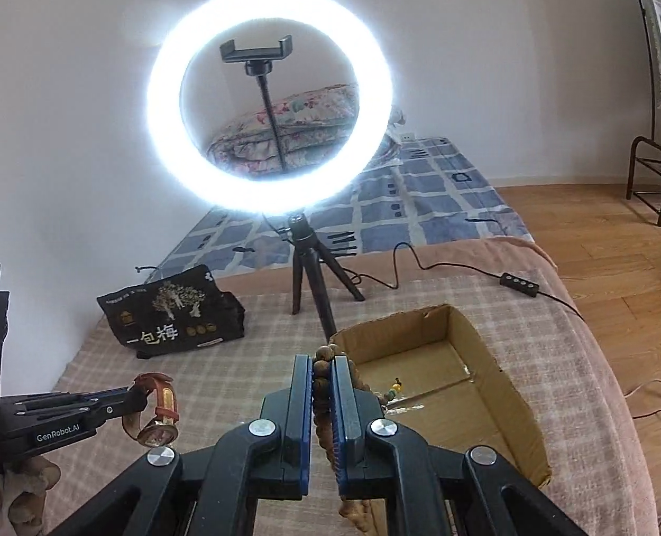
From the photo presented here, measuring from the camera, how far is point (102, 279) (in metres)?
0.68

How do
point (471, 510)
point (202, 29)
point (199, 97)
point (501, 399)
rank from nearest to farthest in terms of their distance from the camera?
point (471, 510) < point (202, 29) < point (501, 399) < point (199, 97)

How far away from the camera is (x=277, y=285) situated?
62.5cm

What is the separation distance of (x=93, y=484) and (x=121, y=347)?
0.31 m

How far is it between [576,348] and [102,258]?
98.5 centimetres

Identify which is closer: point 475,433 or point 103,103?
point 475,433

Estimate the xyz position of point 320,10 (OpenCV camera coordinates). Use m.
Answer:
(-0.006, -0.244, 0.236)

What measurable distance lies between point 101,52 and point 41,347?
2.722ft

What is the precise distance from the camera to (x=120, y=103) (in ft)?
2.41

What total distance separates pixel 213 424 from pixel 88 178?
0.69 meters

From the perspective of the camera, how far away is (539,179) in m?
1.51

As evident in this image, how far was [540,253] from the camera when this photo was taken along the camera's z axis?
1.771ft

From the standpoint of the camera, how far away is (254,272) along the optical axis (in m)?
0.68

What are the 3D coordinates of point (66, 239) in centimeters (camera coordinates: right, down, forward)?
(-61.0, -7.3, 57.0)

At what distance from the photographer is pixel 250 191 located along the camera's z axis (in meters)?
0.36

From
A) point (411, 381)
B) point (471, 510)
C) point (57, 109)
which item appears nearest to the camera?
point (471, 510)

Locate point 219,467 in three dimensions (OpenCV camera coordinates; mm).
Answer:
(-25, 46, 61)

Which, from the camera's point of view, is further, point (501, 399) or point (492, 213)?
point (492, 213)

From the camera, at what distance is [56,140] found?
1.717ft

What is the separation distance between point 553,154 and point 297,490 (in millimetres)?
1957

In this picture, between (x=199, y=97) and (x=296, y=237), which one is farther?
(x=199, y=97)

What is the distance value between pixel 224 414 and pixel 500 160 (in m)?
1.72

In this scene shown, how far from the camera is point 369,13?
3.874 feet
